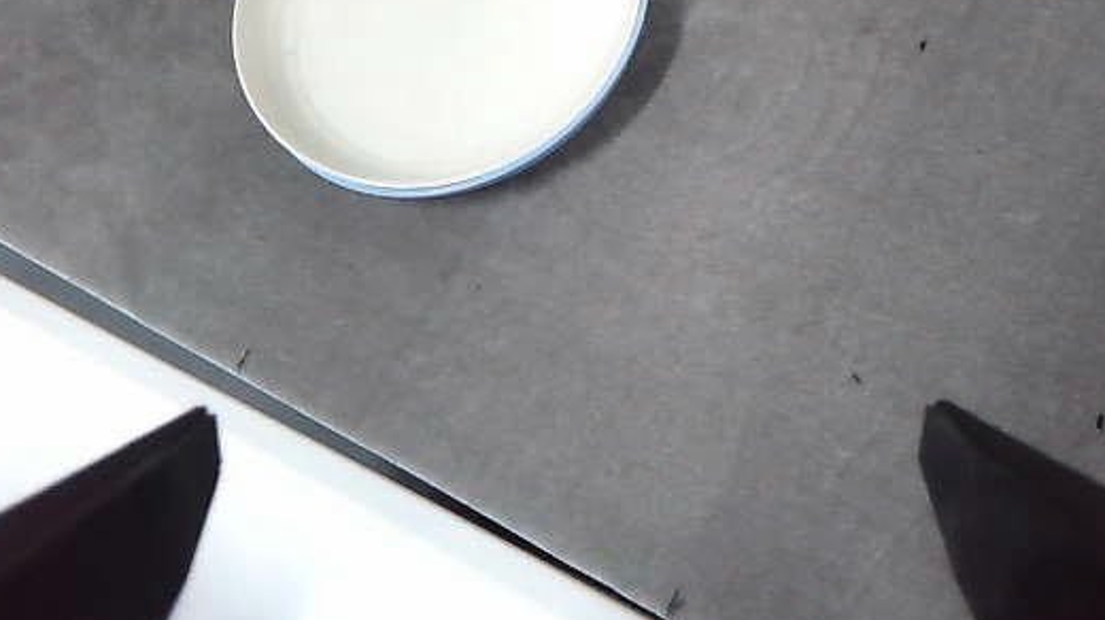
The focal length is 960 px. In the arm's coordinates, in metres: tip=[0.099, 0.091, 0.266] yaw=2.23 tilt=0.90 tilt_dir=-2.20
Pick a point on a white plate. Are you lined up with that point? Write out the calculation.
White plate: pixel (440, 1)
Where the gripper would land if it went straight down: (799, 606)
Offset right in the picture ≈ -0.144 m
Offset up in the picture ≈ 0.279 m
Picture right, in the arm's axes = (cos(yaw), sin(yaw)) = (cos(2.23), sin(2.23)) = (-0.612, 0.790)
Picture up, in the arm's axes = (-sin(yaw), cos(yaw)) = (-0.790, -0.612)
Move = offset right × picture right + offset up × picture up = -0.144 × (-0.612, 0.790) + 0.279 × (-0.790, -0.612) = (-0.132, -0.285) m
Goal = tip + move = (0.099, 0.091) + (-0.132, -0.285) = (-0.033, -0.194) m
Length of the move = √((-0.132)² + (-0.285)²) = 0.314 m
Lined up (within 0.02 m)? 0.314 ≥ 0.02, so no
